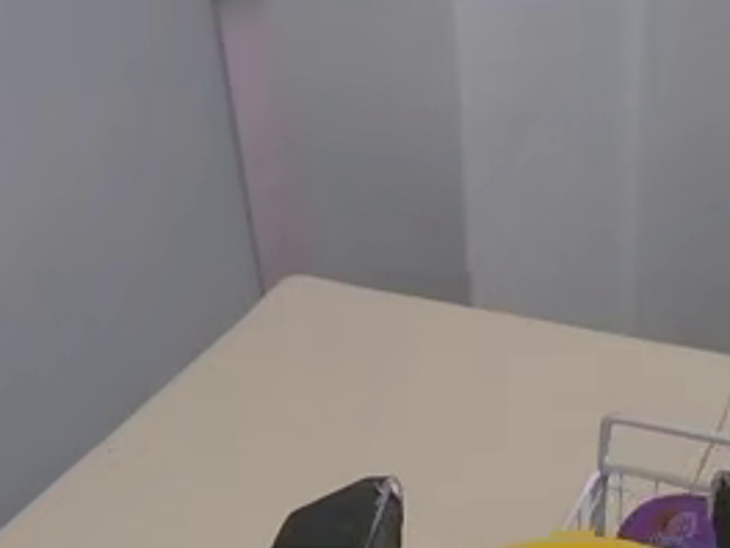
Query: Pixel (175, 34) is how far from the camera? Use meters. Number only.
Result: 0.897
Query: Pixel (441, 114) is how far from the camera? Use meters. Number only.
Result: 0.867
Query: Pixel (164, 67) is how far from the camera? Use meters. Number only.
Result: 0.894
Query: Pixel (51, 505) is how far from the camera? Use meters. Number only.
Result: 0.680
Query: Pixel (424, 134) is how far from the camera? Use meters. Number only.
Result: 0.882
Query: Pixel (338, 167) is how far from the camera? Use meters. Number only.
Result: 0.940
